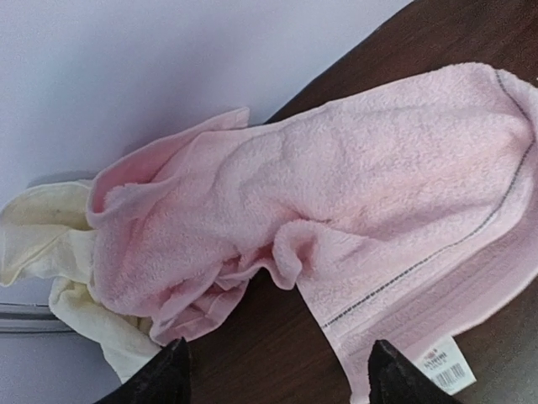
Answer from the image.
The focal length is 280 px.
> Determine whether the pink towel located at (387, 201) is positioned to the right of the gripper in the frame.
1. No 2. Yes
2.
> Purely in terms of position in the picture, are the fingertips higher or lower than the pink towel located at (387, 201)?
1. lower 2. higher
1.
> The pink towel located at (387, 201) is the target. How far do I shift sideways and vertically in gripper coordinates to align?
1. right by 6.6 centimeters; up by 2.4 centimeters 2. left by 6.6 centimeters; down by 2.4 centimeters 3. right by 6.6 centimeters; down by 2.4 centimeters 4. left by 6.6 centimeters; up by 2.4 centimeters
1.
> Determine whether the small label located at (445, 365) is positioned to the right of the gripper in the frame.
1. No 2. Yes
2.
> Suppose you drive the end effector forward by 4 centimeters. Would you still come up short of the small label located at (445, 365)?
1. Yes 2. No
2.
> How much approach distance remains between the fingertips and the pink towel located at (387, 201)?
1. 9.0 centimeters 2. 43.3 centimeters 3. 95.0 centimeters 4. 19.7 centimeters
1.
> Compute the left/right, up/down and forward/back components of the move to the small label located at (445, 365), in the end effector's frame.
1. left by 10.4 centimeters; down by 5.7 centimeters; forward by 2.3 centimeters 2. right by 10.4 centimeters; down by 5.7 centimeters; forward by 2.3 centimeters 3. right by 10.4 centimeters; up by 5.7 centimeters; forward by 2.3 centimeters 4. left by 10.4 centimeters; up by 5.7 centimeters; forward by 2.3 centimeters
2.
